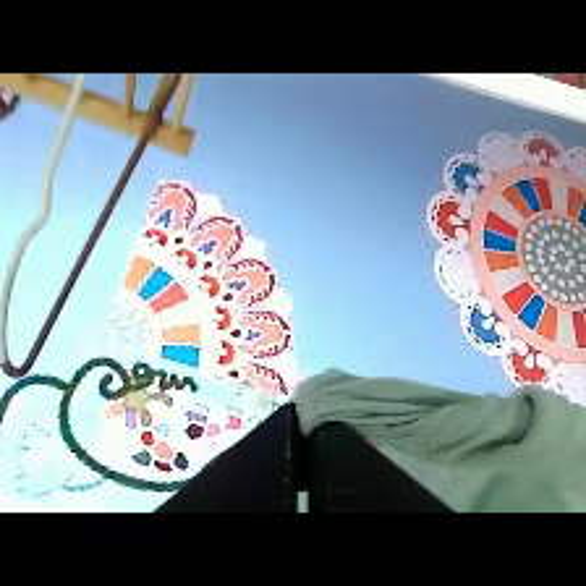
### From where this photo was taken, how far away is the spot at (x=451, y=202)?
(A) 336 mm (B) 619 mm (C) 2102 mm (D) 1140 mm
(B) 619 mm

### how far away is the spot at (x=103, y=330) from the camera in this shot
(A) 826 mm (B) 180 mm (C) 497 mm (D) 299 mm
(C) 497 mm

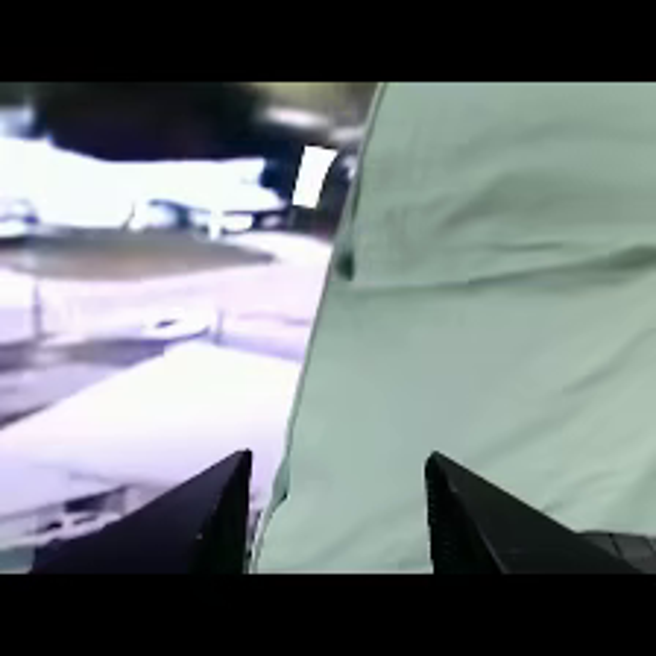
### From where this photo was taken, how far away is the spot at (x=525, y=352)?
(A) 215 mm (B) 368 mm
(B) 368 mm

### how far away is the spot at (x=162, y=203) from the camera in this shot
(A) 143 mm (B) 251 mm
(B) 251 mm

